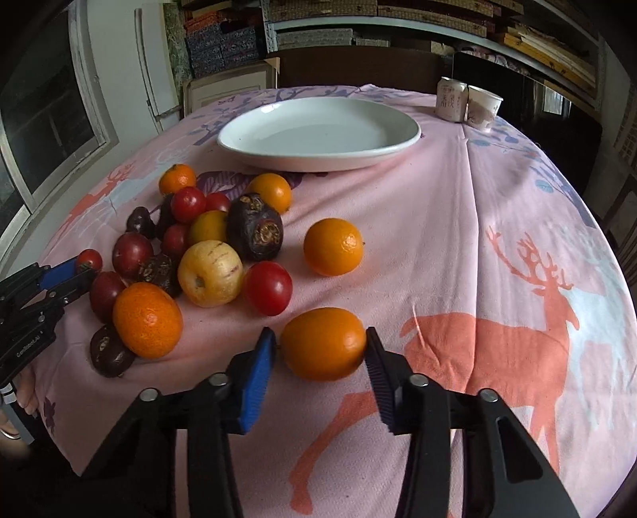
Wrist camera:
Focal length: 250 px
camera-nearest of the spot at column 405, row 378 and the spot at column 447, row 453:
spot at column 447, row 453
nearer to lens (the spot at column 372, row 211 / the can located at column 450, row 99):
spot at column 372, row 211
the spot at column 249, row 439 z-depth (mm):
95
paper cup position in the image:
column 484, row 106
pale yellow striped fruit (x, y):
column 210, row 273
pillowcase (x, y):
not in frame
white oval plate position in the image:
column 318, row 136
